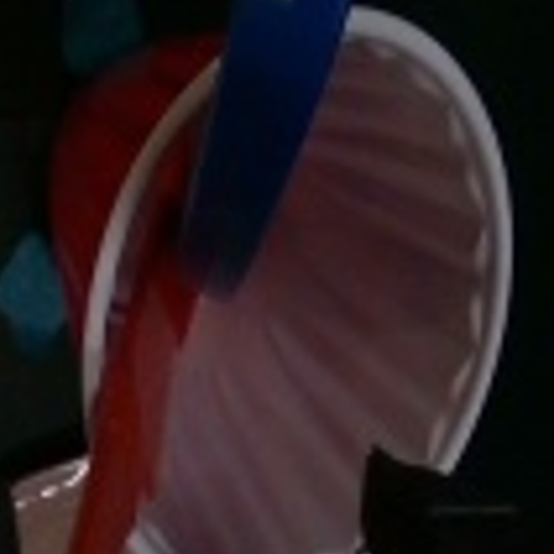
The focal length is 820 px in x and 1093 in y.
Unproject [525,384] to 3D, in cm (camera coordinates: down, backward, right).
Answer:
(3.8, -38.9, 11.1)

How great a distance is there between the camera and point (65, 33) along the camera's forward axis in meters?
0.248

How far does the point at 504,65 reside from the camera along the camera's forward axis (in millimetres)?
334

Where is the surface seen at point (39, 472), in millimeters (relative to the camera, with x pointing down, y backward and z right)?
(50, -271, -82)

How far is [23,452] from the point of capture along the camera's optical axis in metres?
0.272

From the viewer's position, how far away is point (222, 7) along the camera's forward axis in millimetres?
272

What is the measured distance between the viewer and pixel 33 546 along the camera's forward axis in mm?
276

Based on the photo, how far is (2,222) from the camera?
0.823 feet

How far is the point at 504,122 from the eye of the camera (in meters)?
0.343

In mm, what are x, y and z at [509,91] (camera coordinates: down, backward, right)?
(-52, -339, 87)

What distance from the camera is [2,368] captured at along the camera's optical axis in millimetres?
262

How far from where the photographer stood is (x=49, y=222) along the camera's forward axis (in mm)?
258
